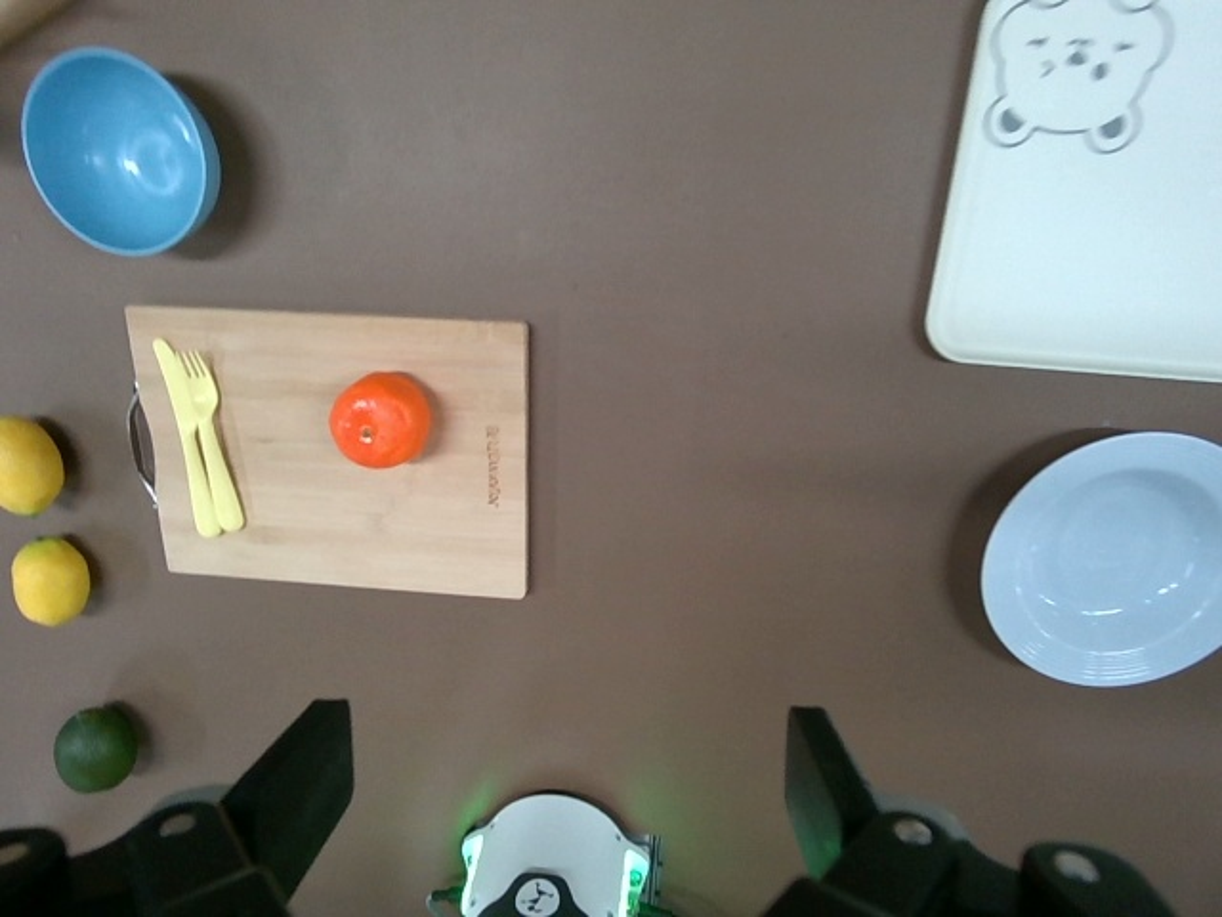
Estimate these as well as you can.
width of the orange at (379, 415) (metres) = 0.073
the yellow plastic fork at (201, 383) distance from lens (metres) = 0.604
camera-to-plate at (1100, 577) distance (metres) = 0.609
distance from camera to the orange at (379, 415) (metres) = 0.548
